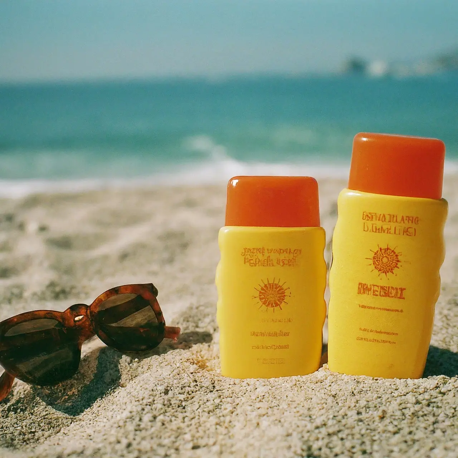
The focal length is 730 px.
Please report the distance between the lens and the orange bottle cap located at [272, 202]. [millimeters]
479

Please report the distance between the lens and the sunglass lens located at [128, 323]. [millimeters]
528

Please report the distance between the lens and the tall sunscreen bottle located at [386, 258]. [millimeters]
472

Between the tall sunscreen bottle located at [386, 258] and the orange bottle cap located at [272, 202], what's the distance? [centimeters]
8.2

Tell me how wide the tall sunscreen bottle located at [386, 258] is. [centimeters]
7.0

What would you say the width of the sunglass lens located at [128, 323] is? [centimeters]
5.2

